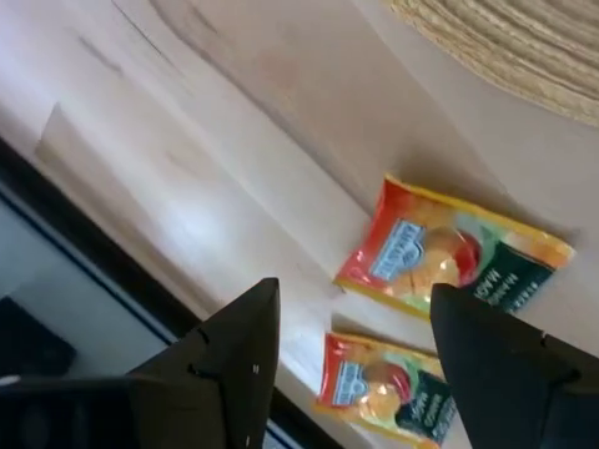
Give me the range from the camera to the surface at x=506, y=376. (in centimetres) 7.0 centimetres
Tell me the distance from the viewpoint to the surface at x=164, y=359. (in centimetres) 6.5 centimetres
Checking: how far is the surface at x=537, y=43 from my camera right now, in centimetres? 13.4 centimetres
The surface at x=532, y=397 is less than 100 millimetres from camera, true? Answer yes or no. Yes
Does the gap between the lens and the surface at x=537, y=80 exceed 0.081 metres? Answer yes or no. Yes
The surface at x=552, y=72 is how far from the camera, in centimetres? 13.5 centimetres
